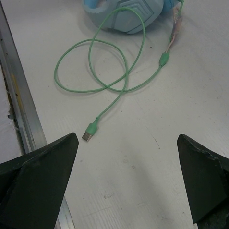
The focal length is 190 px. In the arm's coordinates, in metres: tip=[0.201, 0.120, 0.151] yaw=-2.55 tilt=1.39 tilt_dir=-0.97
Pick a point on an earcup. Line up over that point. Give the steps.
Earcup: at (130, 14)
Spot straight below the gripper: (138, 175)
Gap right in the image ≈ -0.008 m
Gap up in the image ≈ 0.279 m
Image right, in the arm's axes = (cos(yaw), sin(yaw)) = (cos(-2.55), sin(-2.55)) = (-0.830, -0.558)
Image up, in the arm's axes = (-sin(yaw), cos(yaw)) = (0.558, -0.830)
Move = gap right · image right + gap up · image up = -0.008 · (-0.830, -0.558) + 0.279 · (0.558, -0.830) = (0.162, -0.227) m
Target = tip + move = (0.201, 0.120) + (0.162, -0.227) = (0.363, -0.107) m
Distance to move = √(0.162² + (-0.227)²) = 0.279 m
Lined up before moving (within 0.02 m)? 0.279 ≥ 0.02, so no
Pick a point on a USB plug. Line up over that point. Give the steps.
USB plug: at (90, 132)
Spot straight below the gripper: (138, 175)
Gap right in the image ≈ -0.077 m
Gap up in the image ≈ 0.069 m
Image right, in the arm's axes = (cos(yaw), sin(yaw)) = (cos(-2.55), sin(-2.55)) = (-0.830, -0.558)
Image up, in the arm's axes = (-sin(yaw), cos(yaw)) = (0.558, -0.830)
Move = gap right · image right + gap up · image up = -0.077 · (-0.830, -0.558) + 0.069 · (0.558, -0.830) = (0.102, -0.014) m
Target = tip + move = (0.201, 0.120) + (0.102, -0.014) = (0.303, 0.106) m
Distance to move = √(0.102² + (-0.014)²) = 0.103 m
Lined up before moving (within 0.02 m)? 0.103 ≥ 0.02, so no
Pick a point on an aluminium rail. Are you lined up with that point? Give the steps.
Aluminium rail: at (10, 92)
Spot straight below the gripper: (138, 175)
Gap right in the image ≈ -0.257 m
Gap up in the image ≈ 0.167 m
Image right, in the arm's axes = (cos(yaw), sin(yaw)) = (cos(-2.55), sin(-2.55)) = (-0.830, -0.558)
Image up, in the arm's axes = (-sin(yaw), cos(yaw)) = (0.558, -0.830)
Move = gap right · image right + gap up · image up = -0.257 · (-0.830, -0.558) + 0.167 · (0.558, -0.830) = (0.306, 0.005) m
Target = tip + move = (0.201, 0.120) + (0.306, 0.005) = (0.507, 0.125) m
Distance to move = √(0.306² + 0.005²) = 0.306 m
Lined up (within 0.02 m)? 0.306 ≥ 0.02, so no
